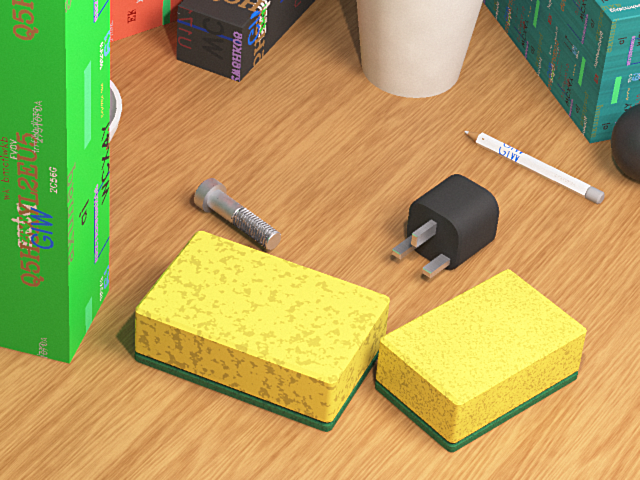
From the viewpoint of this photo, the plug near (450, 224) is 1.2 metres away.
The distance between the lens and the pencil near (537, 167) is 1.3 metres.
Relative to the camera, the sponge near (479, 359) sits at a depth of 1.1 metres.
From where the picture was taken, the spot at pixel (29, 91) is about 1.0 metres away.
